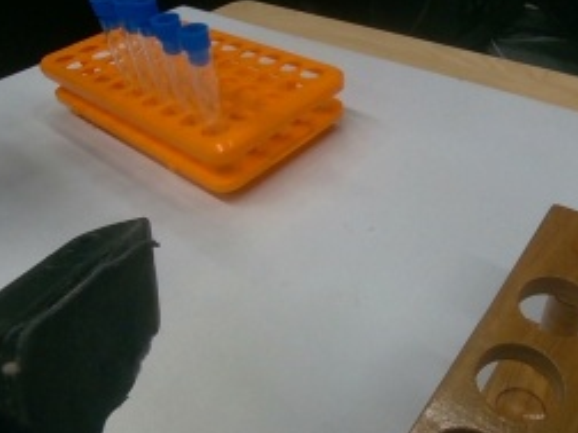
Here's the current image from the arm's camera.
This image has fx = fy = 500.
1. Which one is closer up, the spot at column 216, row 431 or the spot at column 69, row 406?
spot at column 69, row 406
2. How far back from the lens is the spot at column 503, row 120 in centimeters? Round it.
36
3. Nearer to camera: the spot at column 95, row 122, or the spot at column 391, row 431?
spot at column 391, row 431
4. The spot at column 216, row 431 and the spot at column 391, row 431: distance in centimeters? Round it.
8
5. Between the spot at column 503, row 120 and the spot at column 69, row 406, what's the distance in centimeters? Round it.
37
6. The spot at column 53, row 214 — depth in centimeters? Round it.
36
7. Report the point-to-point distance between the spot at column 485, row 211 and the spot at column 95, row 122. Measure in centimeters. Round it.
31
